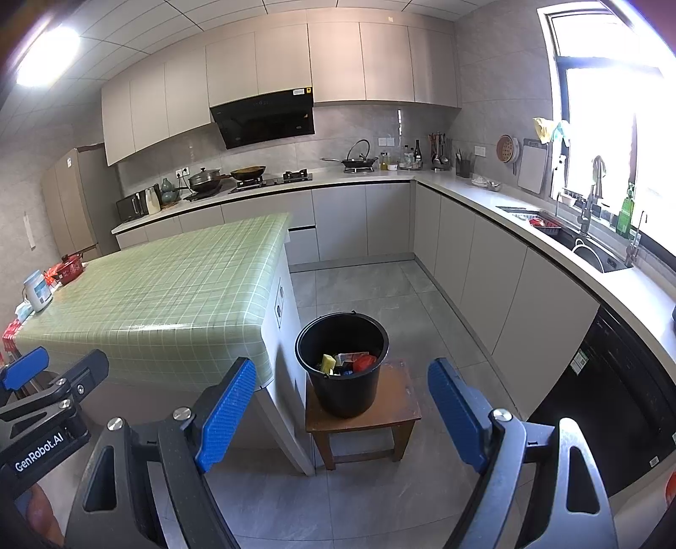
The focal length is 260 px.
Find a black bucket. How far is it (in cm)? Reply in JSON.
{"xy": [343, 382], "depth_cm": 57.0}
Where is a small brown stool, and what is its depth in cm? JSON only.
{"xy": [397, 407], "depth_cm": 72.2}
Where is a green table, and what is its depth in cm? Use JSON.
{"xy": [160, 291], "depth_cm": 54.8}
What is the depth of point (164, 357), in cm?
42.0
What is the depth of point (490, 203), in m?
1.18
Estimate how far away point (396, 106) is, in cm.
201.4
